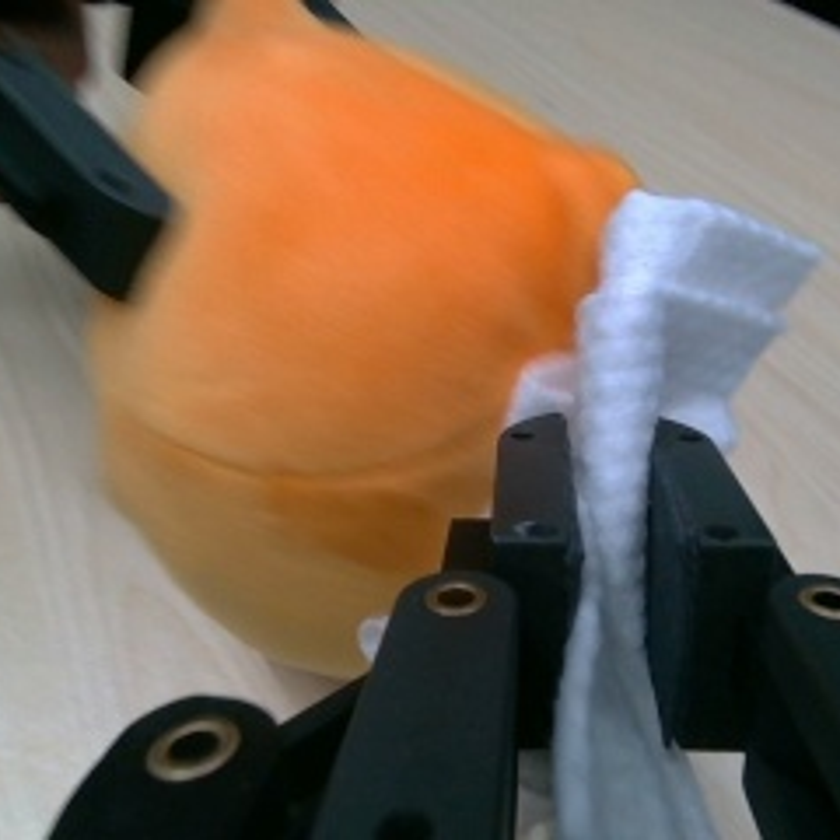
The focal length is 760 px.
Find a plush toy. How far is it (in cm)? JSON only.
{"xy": [369, 274], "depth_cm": 11.6}
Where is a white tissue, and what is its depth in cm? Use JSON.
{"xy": [705, 271], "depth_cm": 10.6}
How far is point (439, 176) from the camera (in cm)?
12.1
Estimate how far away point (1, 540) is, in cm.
20.8
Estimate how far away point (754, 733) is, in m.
0.073
